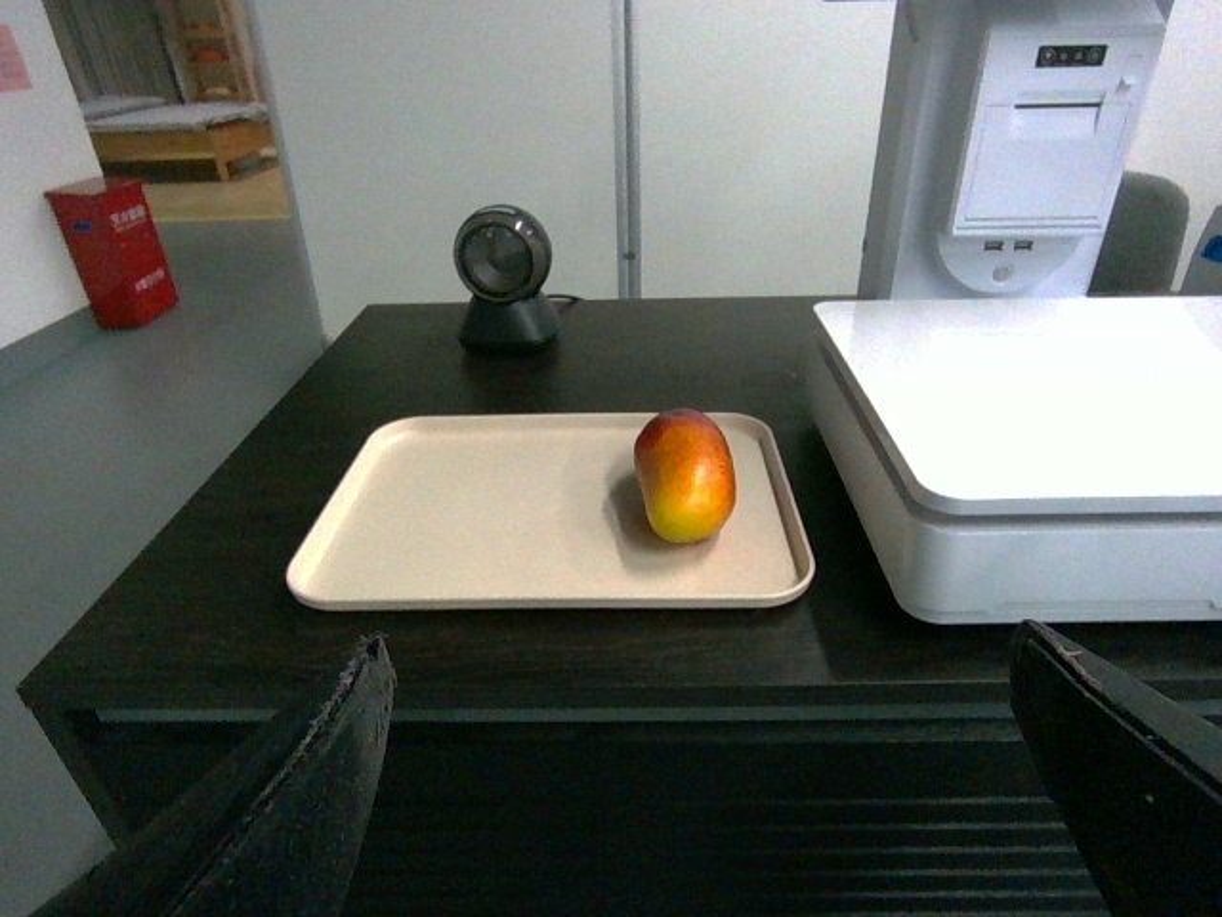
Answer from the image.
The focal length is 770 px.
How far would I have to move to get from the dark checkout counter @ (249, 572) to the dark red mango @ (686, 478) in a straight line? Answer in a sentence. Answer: From the dark checkout counter @ (249, 572) to the dark red mango @ (686, 478) it is 26.9 centimeters.
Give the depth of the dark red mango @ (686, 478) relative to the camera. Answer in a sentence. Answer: The distance from the camera to the dark red mango @ (686, 478) is 44.4 centimeters.
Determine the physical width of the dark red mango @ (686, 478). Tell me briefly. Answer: In reality, the dark red mango @ (686, 478) is 5.8 centimeters wide.
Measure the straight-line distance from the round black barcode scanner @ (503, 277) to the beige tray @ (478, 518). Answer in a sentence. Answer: The beige tray @ (478, 518) lies at a distance from the round black barcode scanner @ (503, 277) of about 31.3 centimeters.
